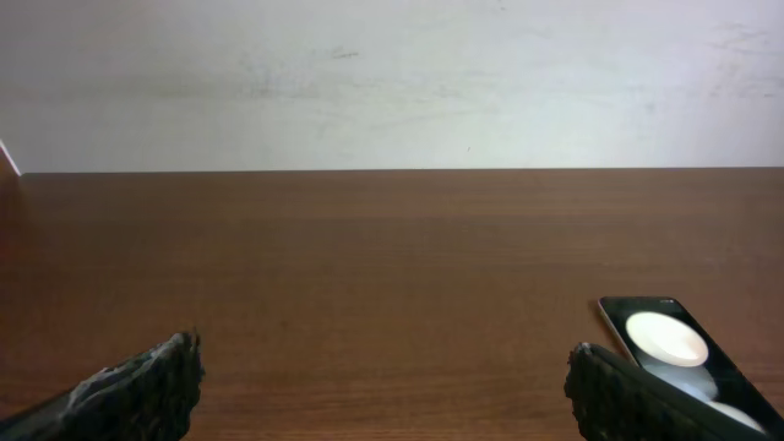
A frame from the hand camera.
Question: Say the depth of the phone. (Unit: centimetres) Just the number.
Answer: 30.8

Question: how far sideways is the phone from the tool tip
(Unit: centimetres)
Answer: right: 21.8

